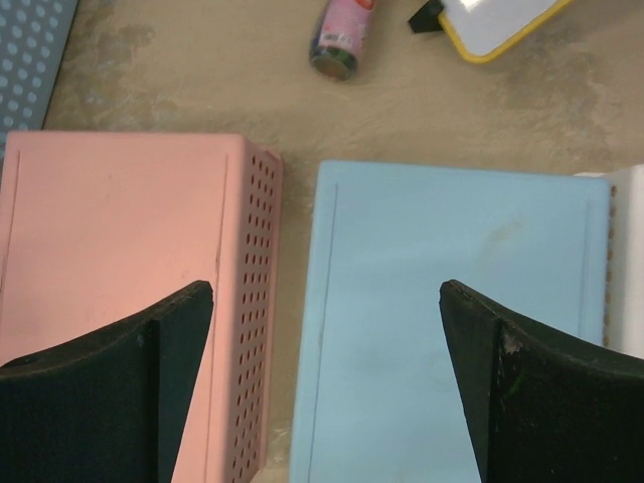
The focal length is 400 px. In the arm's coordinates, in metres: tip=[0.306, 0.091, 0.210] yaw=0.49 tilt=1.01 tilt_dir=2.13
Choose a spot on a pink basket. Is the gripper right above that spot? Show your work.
Pink basket: pixel (111, 262)
Spot straight below the gripper: (346, 289)
Error right in the picture ≈ -0.168 m
Error up in the picture ≈ 0.021 m
Picture right, in the arm's axes = (cos(yaw), sin(yaw)) = (cos(0.49), sin(0.49)) = (0.882, 0.471)
Picture up, in the arm's axes = (-sin(yaw), cos(yaw)) = (-0.471, 0.882)
Move = error right * picture right + error up * picture up = -0.168 * (0.882, 0.471) + 0.021 * (-0.471, 0.882) = (-0.158, -0.061) m
New position = tip + move = (0.306, 0.091) + (-0.158, -0.061) = (0.148, 0.030) m
Length of the move = sqrt((-0.158)^2 + (-0.061)^2) = 0.169 m
Lined up (within 0.02 m)? 0.169 >= 0.02, so no
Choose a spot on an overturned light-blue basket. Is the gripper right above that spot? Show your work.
Overturned light-blue basket: pixel (392, 312)
Spot straight below the gripper: (346, 289)
Error right in the picture ≈ 0.030 m
Error up in the picture ≈ -0.015 m
Picture right, in the arm's axes = (cos(yaw), sin(yaw)) = (cos(0.49), sin(0.49)) = (0.882, 0.471)
Picture up, in the arm's axes = (-sin(yaw), cos(yaw)) = (-0.471, 0.882)
Move = error right * picture right + error up * picture up = 0.030 * (0.882, 0.471) + (-0.015) * (-0.471, 0.882) = (0.034, 0.001) m
New position = tip + move = (0.306, 0.091) + (0.034, 0.001) = (0.340, 0.092) m
Length of the move = sqrt(0.034^2 + 0.001^2) = 0.034 m
Lined up (within 0.02 m)? 0.034 >= 0.02, so no
